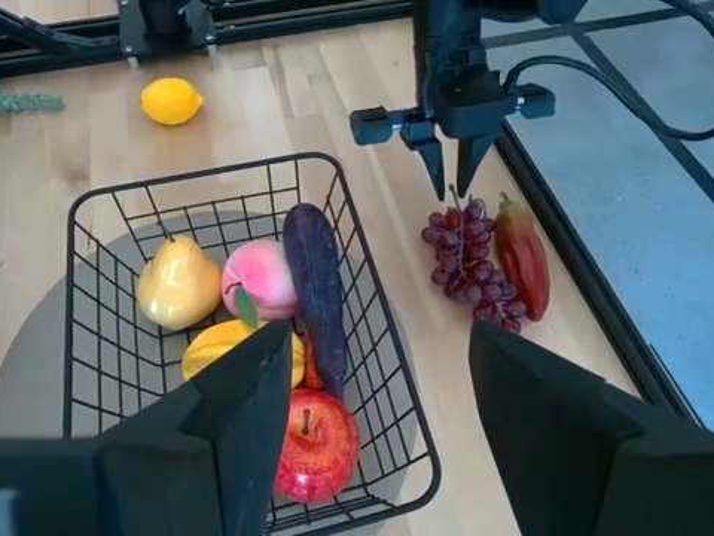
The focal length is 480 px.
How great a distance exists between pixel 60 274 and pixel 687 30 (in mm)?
2710

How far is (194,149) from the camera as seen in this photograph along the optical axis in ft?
1.865

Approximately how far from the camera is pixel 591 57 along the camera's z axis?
2.092 metres

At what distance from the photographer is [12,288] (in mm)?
454

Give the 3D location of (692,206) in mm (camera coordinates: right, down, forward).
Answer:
(1135, -209, 1695)

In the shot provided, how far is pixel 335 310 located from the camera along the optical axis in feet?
1.311

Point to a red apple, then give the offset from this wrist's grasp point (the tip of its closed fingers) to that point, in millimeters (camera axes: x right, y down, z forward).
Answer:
[317,445], offset (-32, 107, 230)

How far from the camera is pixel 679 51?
2.146 m

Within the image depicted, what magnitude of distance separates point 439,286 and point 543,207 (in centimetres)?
15.7

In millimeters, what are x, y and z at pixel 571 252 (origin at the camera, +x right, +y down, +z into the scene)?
(225, -16, 520)

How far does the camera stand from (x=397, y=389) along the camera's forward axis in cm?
44.0

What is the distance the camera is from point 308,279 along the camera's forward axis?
394 millimetres

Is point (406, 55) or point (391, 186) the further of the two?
point (406, 55)

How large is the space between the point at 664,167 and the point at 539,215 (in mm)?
1551

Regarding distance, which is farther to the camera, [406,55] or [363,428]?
[406,55]

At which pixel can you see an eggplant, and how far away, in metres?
(311, 283), 0.394 metres

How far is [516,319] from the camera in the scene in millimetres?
482

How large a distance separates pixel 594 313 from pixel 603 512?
481 millimetres

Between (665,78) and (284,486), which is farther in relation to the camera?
(665,78)
